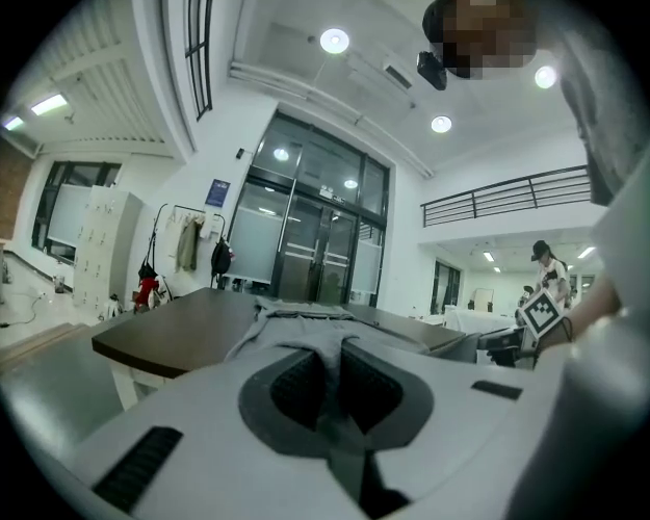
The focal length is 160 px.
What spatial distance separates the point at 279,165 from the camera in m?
2.880

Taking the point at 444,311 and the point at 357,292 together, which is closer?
the point at 357,292

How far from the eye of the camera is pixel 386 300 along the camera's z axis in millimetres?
3561

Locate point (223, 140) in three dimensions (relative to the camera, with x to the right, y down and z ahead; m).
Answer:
(-1.793, -2.089, 2.090)

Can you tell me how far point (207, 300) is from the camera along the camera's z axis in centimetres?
56.4

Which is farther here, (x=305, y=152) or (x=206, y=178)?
(x=305, y=152)

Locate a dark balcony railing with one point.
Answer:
(512,195)

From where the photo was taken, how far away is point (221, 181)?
2.127 metres

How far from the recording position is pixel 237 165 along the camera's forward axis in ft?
7.326

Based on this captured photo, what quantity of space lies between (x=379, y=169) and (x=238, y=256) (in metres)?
4.323

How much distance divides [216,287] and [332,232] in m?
2.436

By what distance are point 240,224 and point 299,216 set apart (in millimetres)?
1102

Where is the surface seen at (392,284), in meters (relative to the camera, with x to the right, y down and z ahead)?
(1.658, 0.603, 3.661)

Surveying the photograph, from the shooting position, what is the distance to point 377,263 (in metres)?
3.867

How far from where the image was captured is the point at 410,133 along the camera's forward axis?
10.893 feet

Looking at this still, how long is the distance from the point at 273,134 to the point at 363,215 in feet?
9.092

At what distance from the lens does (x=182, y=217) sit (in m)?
1.614

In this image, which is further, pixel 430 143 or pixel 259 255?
pixel 430 143
